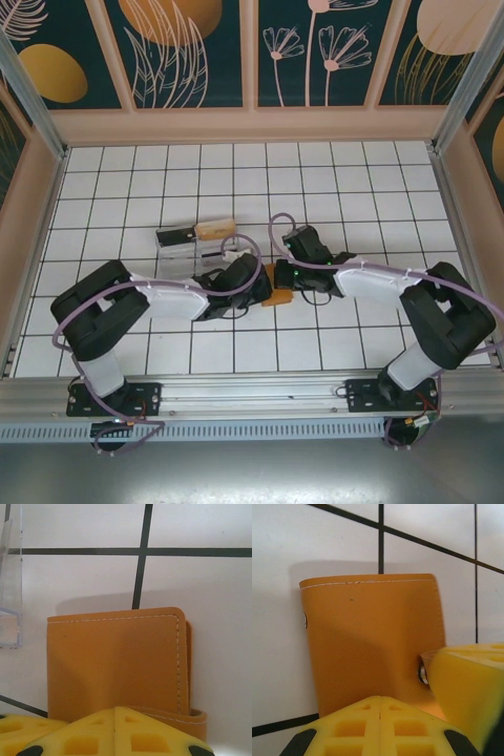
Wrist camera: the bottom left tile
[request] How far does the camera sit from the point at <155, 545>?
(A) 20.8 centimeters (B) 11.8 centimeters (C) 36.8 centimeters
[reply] B
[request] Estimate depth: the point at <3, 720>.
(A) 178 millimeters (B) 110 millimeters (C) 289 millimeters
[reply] B
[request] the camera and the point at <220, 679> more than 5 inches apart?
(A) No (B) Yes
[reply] A
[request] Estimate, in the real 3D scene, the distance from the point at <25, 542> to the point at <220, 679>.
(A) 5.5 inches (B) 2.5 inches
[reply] A
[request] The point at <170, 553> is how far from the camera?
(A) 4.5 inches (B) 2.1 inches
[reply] A
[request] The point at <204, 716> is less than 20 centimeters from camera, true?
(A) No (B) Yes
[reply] B
